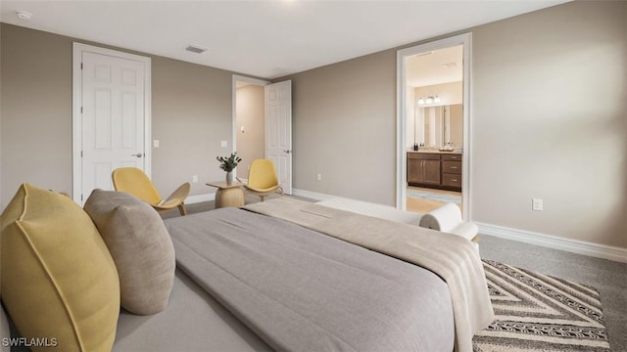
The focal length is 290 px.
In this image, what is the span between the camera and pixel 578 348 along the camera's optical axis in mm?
1560

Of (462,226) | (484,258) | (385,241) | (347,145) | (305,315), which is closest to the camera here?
(305,315)

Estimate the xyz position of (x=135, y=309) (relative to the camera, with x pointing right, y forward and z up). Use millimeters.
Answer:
(-567, 922, -427)

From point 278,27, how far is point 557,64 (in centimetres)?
312

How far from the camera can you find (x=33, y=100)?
3674 mm

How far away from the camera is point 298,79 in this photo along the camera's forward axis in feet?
19.2

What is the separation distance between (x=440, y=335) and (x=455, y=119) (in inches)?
284

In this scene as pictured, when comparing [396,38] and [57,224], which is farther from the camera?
[396,38]

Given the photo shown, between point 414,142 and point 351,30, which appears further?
point 414,142

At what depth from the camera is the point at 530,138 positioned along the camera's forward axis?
3209mm

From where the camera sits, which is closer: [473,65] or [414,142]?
[473,65]

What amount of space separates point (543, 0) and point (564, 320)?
9.91 feet

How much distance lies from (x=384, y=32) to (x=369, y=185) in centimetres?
228

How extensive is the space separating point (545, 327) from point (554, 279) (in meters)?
0.84

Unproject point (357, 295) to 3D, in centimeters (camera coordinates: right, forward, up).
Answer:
(15, 98, -41)

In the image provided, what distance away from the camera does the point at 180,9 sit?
312 centimetres

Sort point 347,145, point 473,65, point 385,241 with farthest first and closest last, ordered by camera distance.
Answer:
point 347,145, point 473,65, point 385,241

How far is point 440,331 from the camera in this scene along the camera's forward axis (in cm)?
102

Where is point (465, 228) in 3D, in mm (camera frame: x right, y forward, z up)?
(1110, 2105, -382)

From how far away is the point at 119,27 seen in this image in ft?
11.8

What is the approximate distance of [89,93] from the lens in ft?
13.4

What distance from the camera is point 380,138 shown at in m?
4.62

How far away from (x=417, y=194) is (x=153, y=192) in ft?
16.8
